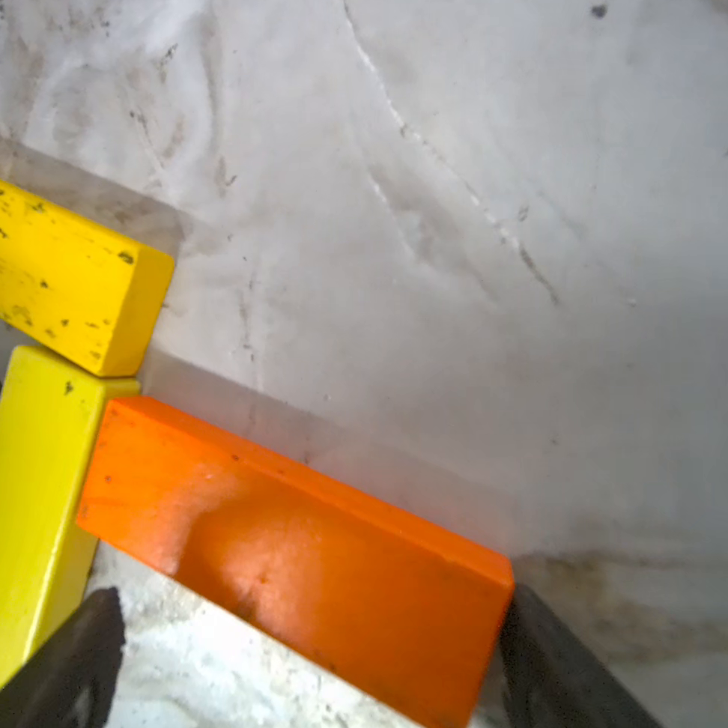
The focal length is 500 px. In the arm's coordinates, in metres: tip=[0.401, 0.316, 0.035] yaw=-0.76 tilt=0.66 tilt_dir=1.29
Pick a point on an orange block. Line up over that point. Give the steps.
Orange block: pixel (295, 552)
Going straight down, the gripper lands at: (314, 616)
Error right in the image ~ -0.003 m
Error up in the image ~ 0.011 m
Image right, in the arm's axes = (cos(yaw), sin(yaw)) = (cos(-0.76), sin(-0.76)) = (0.725, -0.689)
Image up, in the arm's axes = (-sin(yaw), cos(yaw)) = (0.689, 0.725)
Move = error right * image right + error up * image up = -0.003 * (0.725, -0.689) + 0.011 * (0.689, 0.725) = (0.005, 0.010) m
Target = tip + move = (0.401, 0.316) + (0.005, 0.010) = (0.406, 0.326) m
Length of the move = sqrt(0.005**2 + 0.010**2) = 0.011 m
Already lined up (within 0.02 m)? 0.011 < 0.02, so yes
